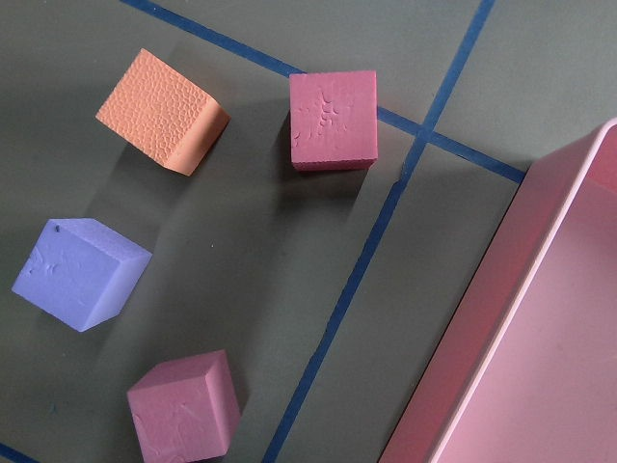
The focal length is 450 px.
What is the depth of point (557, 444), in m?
0.361
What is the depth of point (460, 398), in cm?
27.3
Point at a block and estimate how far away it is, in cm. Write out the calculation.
Pixel: (155, 108)
Endpoints: (119, 83), (209, 147)
Apparent size = √((209 − 119)² + (147 − 83)²) = 110 px
Real size ≈ 8.0 cm
Depth = focal length × real size / apparent size = 450 × 8.0 / 110 = 32.7 cm
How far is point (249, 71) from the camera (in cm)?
36.6
